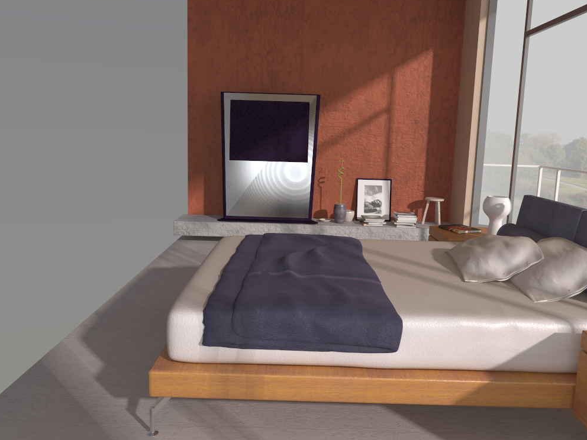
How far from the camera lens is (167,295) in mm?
4397

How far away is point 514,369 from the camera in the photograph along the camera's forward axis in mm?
2394

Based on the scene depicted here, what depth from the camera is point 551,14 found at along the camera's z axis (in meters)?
20.7

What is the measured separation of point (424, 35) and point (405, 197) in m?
2.08

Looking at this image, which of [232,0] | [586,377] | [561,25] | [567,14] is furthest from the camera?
[561,25]

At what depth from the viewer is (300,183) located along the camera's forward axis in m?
6.47

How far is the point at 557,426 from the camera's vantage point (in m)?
2.54

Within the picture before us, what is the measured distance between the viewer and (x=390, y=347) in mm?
2311

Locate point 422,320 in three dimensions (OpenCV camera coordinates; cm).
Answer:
(58, 45, 236)

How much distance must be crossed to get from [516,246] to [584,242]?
445 millimetres

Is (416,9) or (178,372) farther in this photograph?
(416,9)

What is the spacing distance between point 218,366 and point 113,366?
0.98 meters

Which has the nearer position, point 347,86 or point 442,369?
point 442,369

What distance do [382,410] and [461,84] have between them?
509 centimetres

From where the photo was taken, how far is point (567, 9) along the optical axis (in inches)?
800

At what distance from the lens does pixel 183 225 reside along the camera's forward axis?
21.1 feet

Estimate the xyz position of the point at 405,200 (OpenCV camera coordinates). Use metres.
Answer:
(1.49, -0.26, 6.96)

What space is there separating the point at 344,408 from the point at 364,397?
35 cm

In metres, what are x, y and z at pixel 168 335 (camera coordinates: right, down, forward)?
(-0.57, 0.52, 2.39)

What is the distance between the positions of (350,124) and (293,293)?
182 inches

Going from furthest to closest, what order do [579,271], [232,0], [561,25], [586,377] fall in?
[561,25], [232,0], [579,271], [586,377]

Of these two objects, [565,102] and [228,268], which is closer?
[228,268]

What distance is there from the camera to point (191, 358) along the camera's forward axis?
7.83 feet
